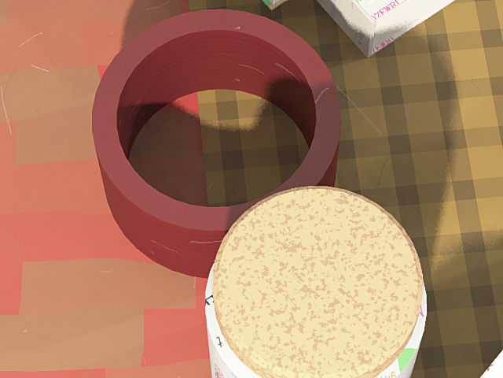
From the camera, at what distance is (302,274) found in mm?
486

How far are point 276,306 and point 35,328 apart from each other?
0.476 ft

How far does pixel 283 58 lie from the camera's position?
0.590 m

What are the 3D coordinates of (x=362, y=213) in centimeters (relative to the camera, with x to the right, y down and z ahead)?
(3.6, 0.8, 49.5)

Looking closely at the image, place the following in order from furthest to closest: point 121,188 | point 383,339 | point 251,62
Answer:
1. point 251,62
2. point 121,188
3. point 383,339

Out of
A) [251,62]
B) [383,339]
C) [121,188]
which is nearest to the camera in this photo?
[383,339]

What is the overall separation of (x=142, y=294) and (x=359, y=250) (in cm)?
13.5

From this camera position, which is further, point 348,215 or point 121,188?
point 121,188

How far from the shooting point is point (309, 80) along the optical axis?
580 mm

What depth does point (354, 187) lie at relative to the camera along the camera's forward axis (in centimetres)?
61.4

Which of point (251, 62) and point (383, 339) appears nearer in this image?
point (383, 339)

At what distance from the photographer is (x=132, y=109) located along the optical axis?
1.979ft

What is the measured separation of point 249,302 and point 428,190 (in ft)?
0.505

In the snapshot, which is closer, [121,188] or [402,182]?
[121,188]

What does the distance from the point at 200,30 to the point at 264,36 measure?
25mm

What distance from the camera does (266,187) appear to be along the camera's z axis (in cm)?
61.4

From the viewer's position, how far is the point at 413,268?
487 mm

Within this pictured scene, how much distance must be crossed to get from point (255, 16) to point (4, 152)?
0.396 ft

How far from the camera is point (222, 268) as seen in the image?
487mm

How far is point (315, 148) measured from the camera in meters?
0.568

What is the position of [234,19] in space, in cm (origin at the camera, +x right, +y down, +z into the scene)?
(-0.7, -6.6, 59.2)

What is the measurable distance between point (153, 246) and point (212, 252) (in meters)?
0.026

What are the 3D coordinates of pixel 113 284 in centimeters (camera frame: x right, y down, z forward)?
(-5.5, 3.8, 59.9)
